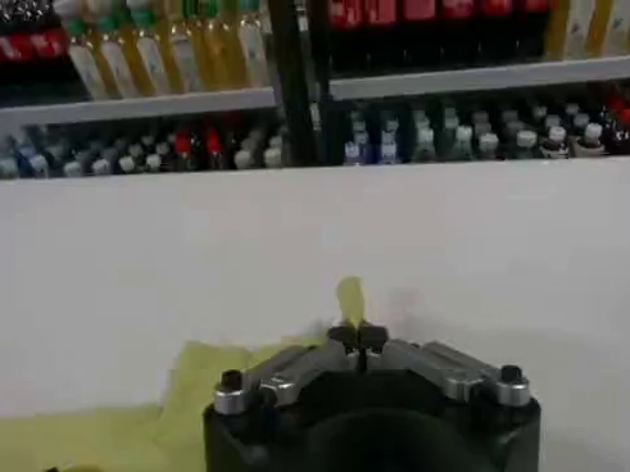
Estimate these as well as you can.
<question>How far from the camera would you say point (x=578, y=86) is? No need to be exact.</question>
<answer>About 98 centimeters</answer>
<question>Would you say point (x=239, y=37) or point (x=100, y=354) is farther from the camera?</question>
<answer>Point (x=239, y=37)</answer>
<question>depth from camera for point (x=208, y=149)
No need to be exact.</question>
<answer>About 106 centimeters</answer>
